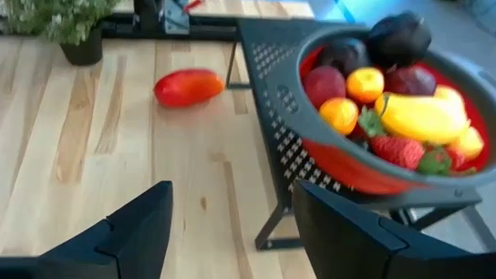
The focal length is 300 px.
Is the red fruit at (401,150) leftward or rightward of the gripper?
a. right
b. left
a
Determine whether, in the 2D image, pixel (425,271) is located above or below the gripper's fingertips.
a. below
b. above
a
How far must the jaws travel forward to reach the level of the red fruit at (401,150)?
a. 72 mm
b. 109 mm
b
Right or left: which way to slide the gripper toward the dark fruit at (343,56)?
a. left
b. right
b
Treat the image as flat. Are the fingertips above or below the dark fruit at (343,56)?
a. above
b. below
b
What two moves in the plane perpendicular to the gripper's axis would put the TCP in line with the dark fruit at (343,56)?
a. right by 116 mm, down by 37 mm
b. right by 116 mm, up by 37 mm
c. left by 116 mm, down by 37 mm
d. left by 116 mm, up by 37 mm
b
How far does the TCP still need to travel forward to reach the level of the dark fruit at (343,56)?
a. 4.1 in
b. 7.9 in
b
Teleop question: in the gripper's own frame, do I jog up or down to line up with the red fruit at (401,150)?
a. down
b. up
a
